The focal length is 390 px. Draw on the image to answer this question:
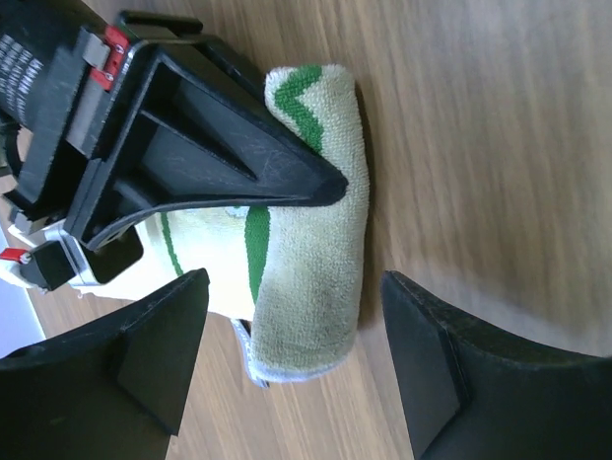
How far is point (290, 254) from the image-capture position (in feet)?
0.509

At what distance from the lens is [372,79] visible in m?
0.148

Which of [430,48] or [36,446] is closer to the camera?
[36,446]

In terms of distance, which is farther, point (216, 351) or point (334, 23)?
point (216, 351)

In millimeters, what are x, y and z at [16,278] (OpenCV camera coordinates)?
(-152, 26, 201)

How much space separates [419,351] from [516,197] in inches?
2.53

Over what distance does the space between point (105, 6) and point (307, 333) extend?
0.781 ft

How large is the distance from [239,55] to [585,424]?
0.556 ft

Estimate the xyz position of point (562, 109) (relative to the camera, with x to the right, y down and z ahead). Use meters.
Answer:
(0.076, -0.036, 0.113)

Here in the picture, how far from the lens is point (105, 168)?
0.496 ft

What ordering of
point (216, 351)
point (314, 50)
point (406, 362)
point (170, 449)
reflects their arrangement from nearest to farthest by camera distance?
1. point (406, 362)
2. point (314, 50)
3. point (216, 351)
4. point (170, 449)

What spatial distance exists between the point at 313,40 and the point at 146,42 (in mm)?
67

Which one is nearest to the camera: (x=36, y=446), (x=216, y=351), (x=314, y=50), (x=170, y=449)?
(x=36, y=446)

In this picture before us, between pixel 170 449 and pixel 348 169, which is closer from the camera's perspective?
pixel 348 169

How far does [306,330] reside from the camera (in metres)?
0.151

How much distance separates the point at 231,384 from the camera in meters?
0.280

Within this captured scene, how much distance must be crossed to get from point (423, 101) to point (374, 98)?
2.0 centimetres

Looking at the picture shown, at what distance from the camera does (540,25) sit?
0.111 meters

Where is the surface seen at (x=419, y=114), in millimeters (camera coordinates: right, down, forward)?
(41, -42, 140)

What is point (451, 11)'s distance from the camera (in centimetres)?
12.4

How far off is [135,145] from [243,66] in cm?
5.5

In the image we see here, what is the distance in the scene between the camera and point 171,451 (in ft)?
1.299

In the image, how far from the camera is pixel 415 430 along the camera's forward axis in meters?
0.108
